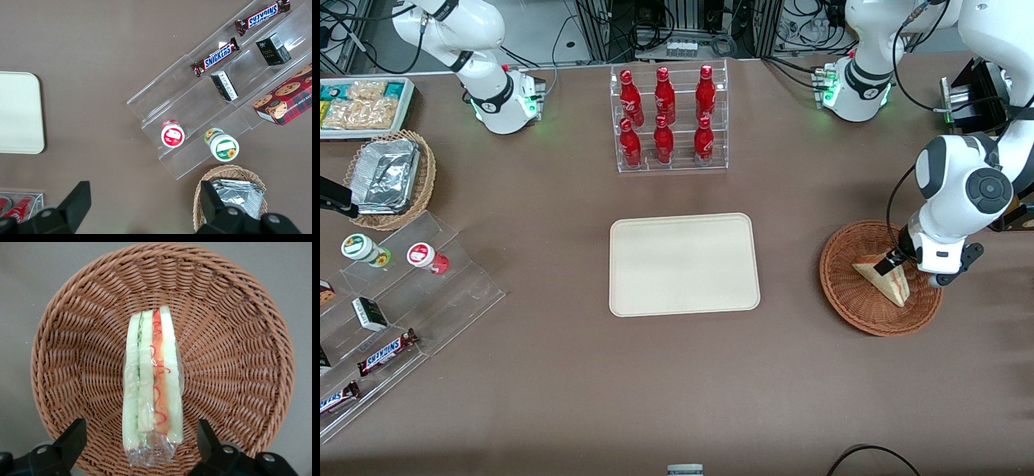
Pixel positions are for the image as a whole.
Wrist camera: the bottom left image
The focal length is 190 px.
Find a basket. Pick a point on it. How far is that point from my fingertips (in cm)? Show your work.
Where the fingertips would meet: pixel (143, 422), depth ≈ 16.3 cm
Basket: pixel (234, 339), depth ≈ 24.2 cm
Forward = object depth - fingertip depth = 24.2 - 16.3 = 7.9 cm
Right of the fingertips ≈ 11.1 cm
Down from the fingertips ≈ -8.0 cm
Straight-line distance = √(forward² + right² + down²) = √(7.9² + 11.1² + (-8.0)²) = 15.8 cm
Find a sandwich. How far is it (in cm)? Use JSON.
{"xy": [151, 388], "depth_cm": 15.8}
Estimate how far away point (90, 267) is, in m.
0.19
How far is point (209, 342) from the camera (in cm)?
24.3
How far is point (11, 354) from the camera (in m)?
0.27
